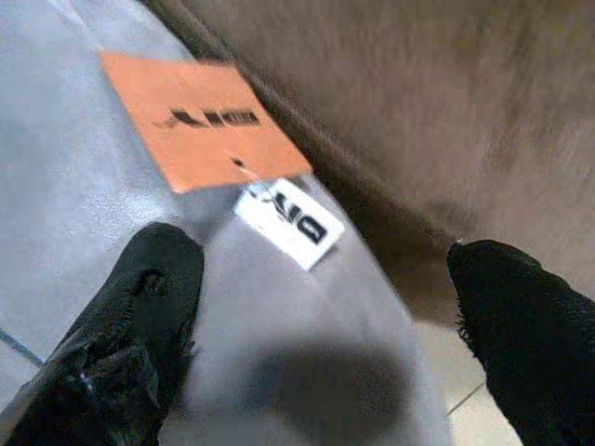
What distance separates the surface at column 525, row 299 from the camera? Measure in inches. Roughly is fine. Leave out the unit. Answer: 3
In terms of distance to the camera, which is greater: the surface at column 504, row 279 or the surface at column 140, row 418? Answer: surface at column 504, row 279
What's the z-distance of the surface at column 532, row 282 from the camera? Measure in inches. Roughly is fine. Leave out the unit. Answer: 3
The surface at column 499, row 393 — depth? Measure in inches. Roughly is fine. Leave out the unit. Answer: 3
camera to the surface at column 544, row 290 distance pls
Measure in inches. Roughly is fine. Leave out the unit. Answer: 3
